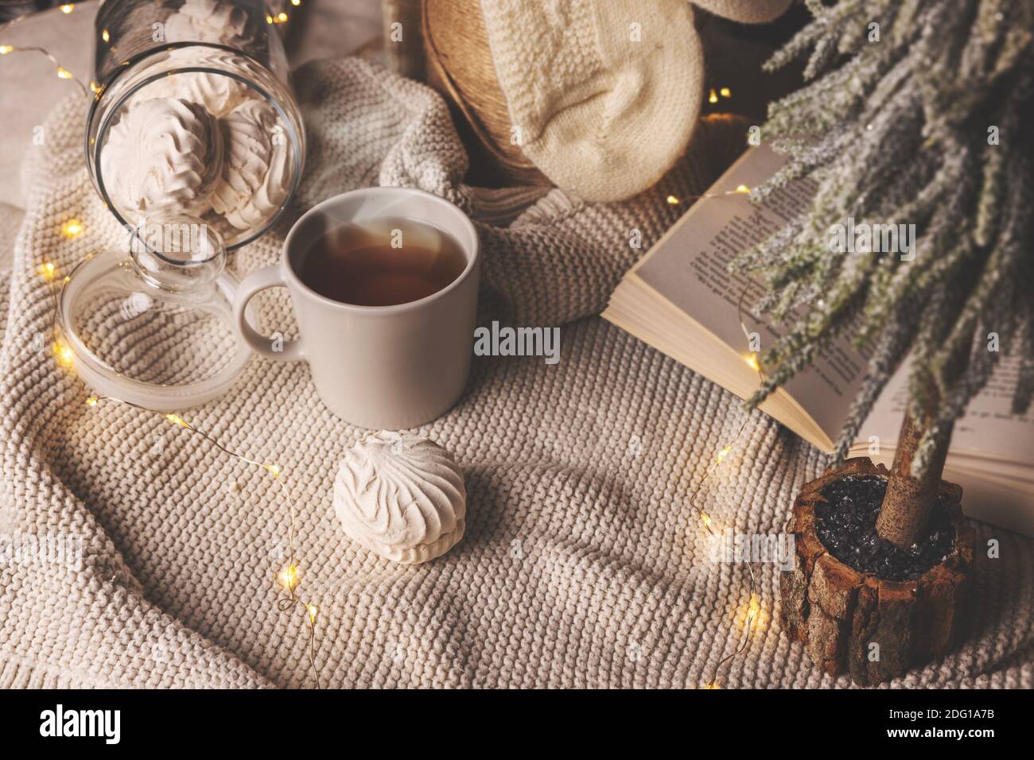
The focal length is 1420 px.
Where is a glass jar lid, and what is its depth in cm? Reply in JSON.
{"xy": [155, 317], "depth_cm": 66.1}
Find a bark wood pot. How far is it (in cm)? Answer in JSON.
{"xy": [868, 598], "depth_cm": 53.5}
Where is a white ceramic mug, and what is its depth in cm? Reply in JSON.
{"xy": [376, 338], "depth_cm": 59.5}
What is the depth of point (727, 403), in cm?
66.3
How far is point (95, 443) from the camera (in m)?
0.618
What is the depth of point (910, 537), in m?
0.537
